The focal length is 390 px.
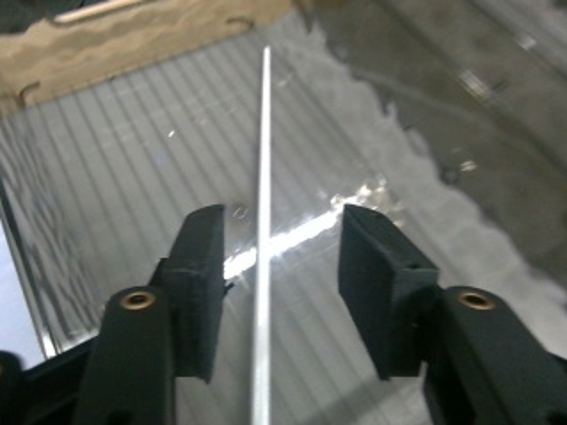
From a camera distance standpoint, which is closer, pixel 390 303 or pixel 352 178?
pixel 390 303

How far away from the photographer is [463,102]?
0.609 ft

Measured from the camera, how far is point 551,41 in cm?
27.6

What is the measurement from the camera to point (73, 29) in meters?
0.20

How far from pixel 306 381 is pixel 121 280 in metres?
0.09

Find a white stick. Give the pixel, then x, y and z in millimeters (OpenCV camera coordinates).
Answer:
[260,239], at (-11, 13, 182)

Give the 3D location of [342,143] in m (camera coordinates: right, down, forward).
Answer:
(0.031, -0.038, 0.214)

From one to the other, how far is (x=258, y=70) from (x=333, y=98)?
4.9cm

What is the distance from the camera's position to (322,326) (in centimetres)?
16.8

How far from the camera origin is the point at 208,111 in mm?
213

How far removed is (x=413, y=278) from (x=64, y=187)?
0.17 m

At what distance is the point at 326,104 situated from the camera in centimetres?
22.2

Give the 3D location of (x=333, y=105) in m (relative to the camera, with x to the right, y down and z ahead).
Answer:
(0.028, -0.060, 0.221)

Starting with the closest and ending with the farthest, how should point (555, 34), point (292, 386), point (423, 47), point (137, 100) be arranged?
point (292, 386), point (423, 47), point (137, 100), point (555, 34)

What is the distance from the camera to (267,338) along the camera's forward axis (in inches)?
6.42

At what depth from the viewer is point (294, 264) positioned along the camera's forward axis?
7.07 inches

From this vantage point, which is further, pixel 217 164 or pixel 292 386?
pixel 217 164

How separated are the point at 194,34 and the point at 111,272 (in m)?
0.15
